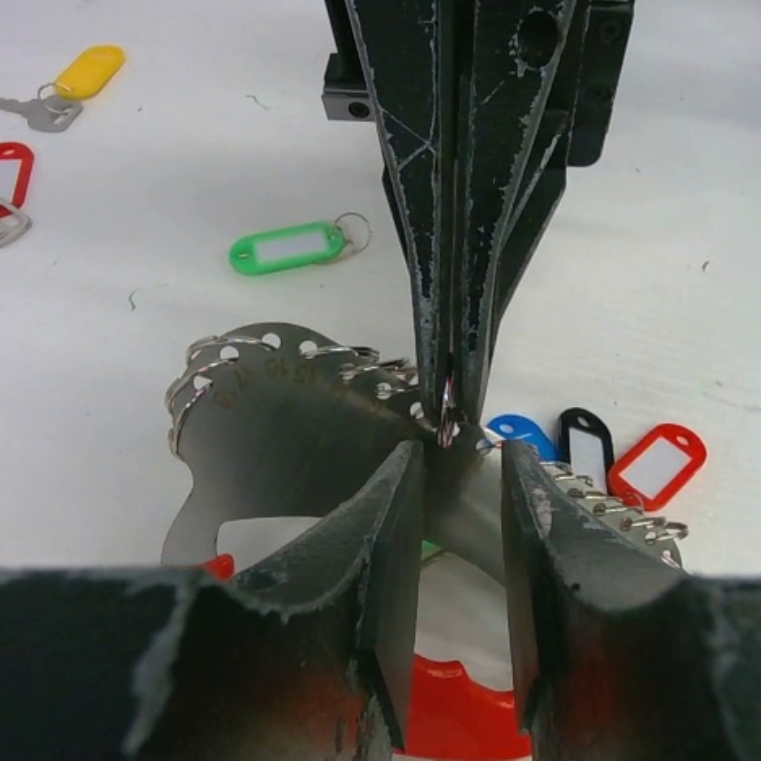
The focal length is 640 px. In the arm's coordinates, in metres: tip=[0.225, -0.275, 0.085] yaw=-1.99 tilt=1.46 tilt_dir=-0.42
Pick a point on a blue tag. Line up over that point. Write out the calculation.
Blue tag: pixel (523, 427)
Spot straight below the gripper: (460, 469)
Offset right in the image ≈ 0.024 m
Offset up in the image ≈ 0.045 m
Image right, in the arm's axes = (cos(yaw), sin(yaw)) = (cos(-1.99), sin(-1.99)) = (-0.407, -0.913)
Image up, in the arm's axes = (-sin(yaw), cos(yaw)) = (0.913, -0.407)
Move = offset right × image right + offset up × image up = 0.024 × (-0.407, -0.913) + 0.045 × (0.913, -0.407) = (0.031, -0.040) m
Goal = tip + move = (0.225, -0.275) + (0.031, -0.040) = (0.256, -0.315) m
Distance to move = √(0.031² + (-0.040)²) = 0.051 m
Lined up to begin with (within 0.02 m)? 0.051 ≥ 0.02, so no
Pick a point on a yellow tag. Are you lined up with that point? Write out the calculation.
Yellow tag: pixel (94, 67)
Spot straight below the gripper: (460, 469)
Offset right in the image ≈ -0.192 m
Offset up in the image ≈ 0.248 m
Image right, in the arm's axes = (cos(yaw), sin(yaw)) = (cos(-1.99), sin(-1.99)) = (-0.407, -0.913)
Image up, in the arm's axes = (-sin(yaw), cos(yaw)) = (0.913, -0.407)
Move = offset right × image right + offset up × image up = -0.192 × (-0.407, -0.913) + 0.248 × (0.913, -0.407) = (0.305, 0.074) m
Goal = tip + move = (0.225, -0.275) + (0.305, 0.074) = (0.530, -0.201) m
Distance to move = √(0.305² + 0.074²) = 0.314 m
Lined up (within 0.02 m)? 0.314 ≥ 0.02, so no
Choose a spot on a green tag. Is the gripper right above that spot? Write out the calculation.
Green tag: pixel (315, 242)
Spot straight below the gripper: (460, 469)
Offset right in the image ≈ -0.062 m
Offset up in the image ≈ 0.131 m
Image right, in the arm's axes = (cos(yaw), sin(yaw)) = (cos(-1.99), sin(-1.99)) = (-0.407, -0.913)
Image up, in the arm's axes = (-sin(yaw), cos(yaw)) = (0.913, -0.407)
Move = offset right × image right + offset up × image up = -0.062 × (-0.407, -0.913) + 0.131 × (0.913, -0.407) = (0.145, 0.003) m
Goal = tip + move = (0.225, -0.275) + (0.145, 0.003) = (0.370, -0.272) m
Distance to move = √(0.145² + 0.003²) = 0.145 m
Lined up (within 0.02 m)? 0.145 ≥ 0.02, so no
